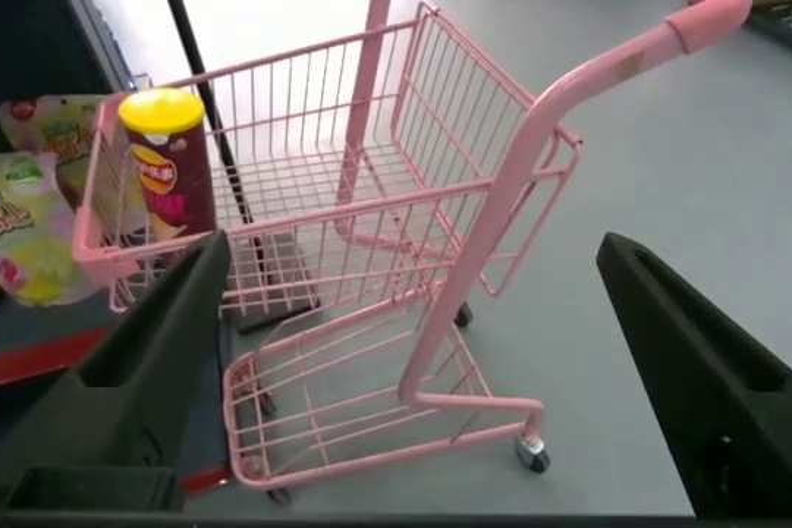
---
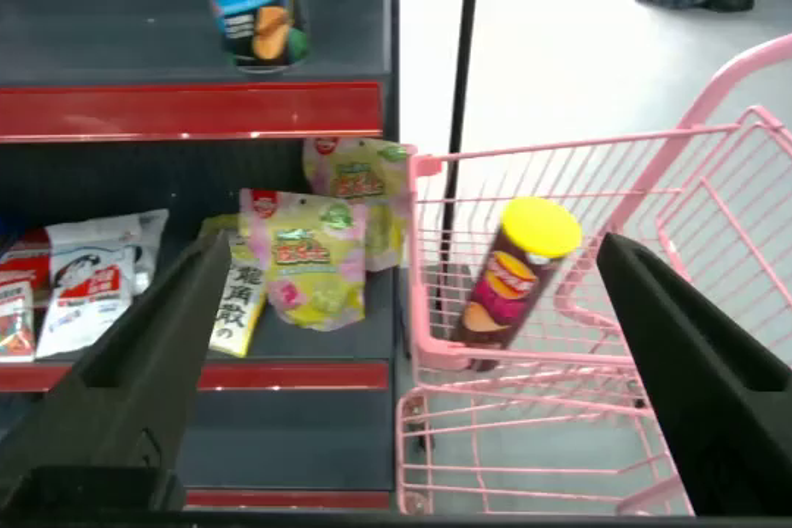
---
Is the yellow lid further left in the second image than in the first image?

no

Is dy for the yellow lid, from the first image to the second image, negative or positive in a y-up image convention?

negative

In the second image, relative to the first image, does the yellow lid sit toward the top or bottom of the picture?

bottom

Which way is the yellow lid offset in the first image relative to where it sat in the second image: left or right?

left

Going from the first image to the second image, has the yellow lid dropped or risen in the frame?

dropped

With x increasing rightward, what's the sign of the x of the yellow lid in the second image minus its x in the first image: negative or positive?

positive

